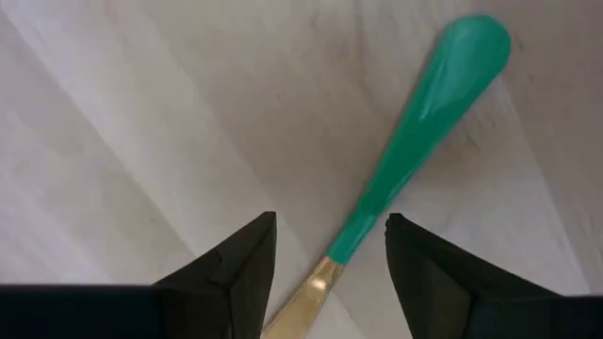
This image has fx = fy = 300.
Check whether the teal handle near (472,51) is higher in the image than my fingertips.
Yes.

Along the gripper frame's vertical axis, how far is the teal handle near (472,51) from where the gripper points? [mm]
It's 58 mm up.

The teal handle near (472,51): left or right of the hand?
I'm going with right.

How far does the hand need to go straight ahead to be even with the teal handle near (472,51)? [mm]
13 mm from the fingertips.

